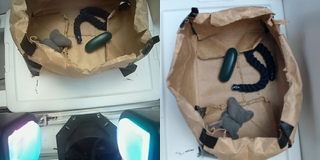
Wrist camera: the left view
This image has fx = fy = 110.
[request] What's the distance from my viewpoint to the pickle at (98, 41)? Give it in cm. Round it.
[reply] 27 cm
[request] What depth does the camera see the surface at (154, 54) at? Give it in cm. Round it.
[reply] 29 cm
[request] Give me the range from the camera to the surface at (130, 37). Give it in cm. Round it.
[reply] 26 cm
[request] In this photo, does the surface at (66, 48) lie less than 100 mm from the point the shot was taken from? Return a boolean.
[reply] false
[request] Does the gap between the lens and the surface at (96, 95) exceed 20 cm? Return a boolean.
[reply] true
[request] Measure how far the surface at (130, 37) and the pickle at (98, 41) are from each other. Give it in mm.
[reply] 73 mm
